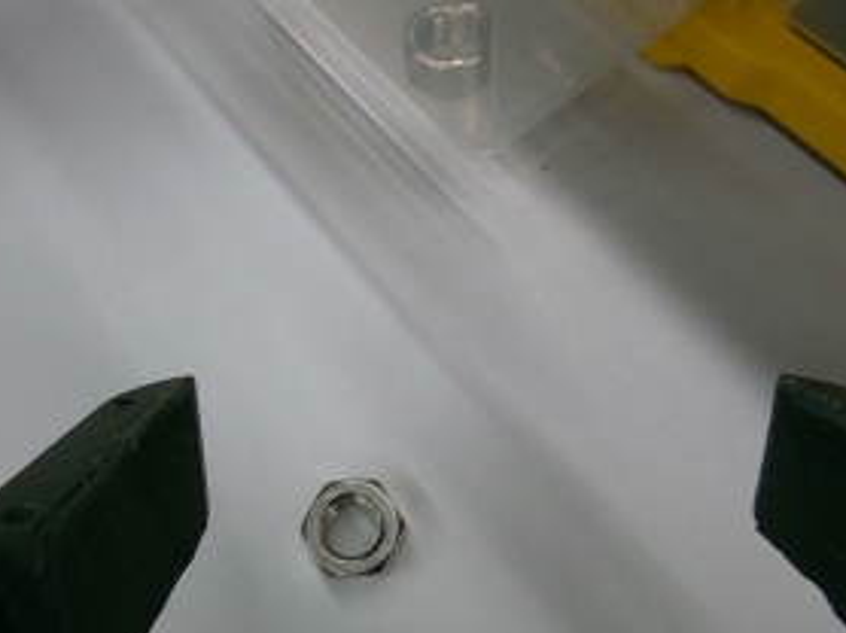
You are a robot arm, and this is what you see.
The nut seen at (351, 494) width, in centimetres? A rough figure will do. Just the number. -> 2
